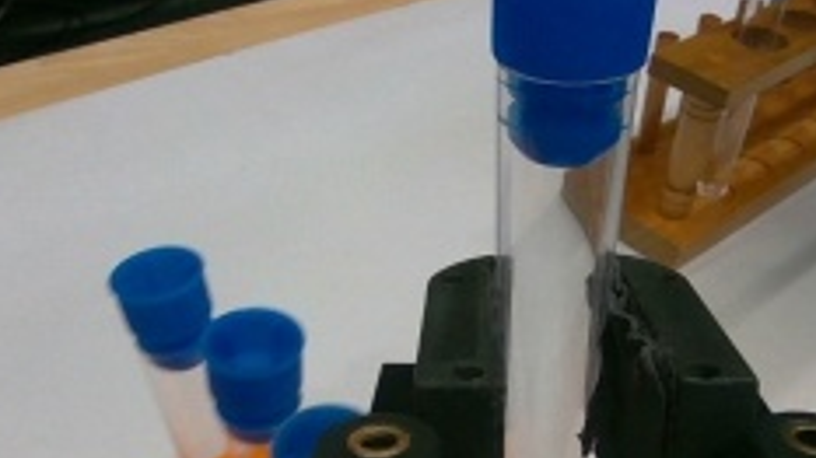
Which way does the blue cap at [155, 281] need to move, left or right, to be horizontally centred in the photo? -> right
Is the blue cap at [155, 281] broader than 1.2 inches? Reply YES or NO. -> NO
